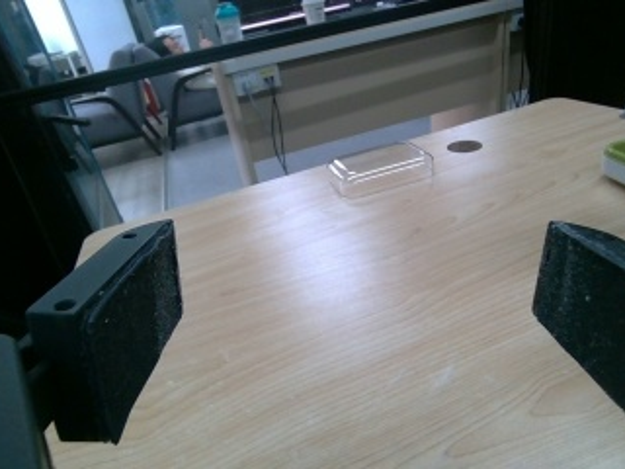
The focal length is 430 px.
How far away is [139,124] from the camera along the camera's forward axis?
309.6 centimetres

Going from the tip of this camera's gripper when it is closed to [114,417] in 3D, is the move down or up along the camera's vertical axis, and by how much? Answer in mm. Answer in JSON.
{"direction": "down", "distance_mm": 29}

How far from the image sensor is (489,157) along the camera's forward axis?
0.553 meters

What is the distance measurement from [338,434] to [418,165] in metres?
0.387

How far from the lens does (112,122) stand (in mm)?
3024

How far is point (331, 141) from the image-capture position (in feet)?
5.315

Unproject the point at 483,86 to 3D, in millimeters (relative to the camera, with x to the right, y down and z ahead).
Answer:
(658, -568, 1622)

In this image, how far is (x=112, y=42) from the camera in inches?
141.18

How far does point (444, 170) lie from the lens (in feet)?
1.790

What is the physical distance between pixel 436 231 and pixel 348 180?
0.164 meters

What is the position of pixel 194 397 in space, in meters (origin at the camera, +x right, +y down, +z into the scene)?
(-0.087, 0.120, 0.311)

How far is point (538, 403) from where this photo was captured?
0.254m

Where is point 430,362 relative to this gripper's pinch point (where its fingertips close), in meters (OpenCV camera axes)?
(0.072, 0.087, 0.184)

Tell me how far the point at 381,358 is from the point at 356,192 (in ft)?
0.901

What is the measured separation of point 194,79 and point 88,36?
1254 mm

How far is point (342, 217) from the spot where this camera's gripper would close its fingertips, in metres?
0.383

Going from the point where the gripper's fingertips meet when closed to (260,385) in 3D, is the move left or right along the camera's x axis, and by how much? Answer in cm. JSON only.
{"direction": "left", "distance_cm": 4.8}

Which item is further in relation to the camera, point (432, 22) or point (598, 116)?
point (432, 22)

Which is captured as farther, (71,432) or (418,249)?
(418,249)

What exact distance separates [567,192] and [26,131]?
1.324m

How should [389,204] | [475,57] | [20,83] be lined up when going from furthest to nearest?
[475,57] → [20,83] → [389,204]

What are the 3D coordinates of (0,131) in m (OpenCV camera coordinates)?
(-0.820, -0.270, 1.112)

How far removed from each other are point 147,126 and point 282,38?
93.50 inches

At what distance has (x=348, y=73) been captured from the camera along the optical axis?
151.3cm

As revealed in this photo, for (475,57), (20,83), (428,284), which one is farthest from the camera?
(475,57)

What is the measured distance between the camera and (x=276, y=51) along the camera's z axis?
1.440 m
